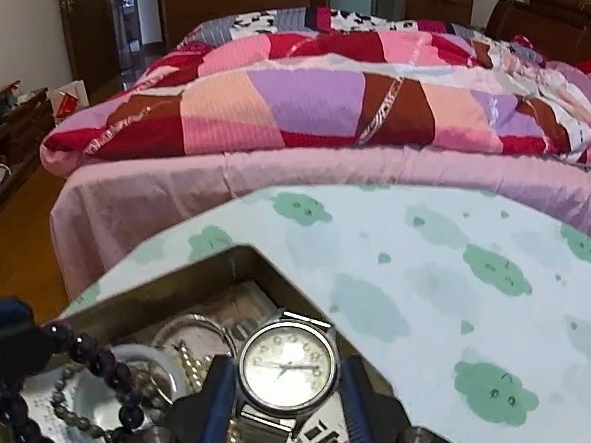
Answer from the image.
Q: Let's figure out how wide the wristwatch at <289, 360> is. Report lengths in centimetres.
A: About 3.2cm.
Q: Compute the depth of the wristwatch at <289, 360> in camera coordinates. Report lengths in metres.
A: That's 0.124m.
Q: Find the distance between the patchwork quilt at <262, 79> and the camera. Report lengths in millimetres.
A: About 765mm.
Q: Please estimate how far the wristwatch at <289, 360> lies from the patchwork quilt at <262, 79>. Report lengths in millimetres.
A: 792mm
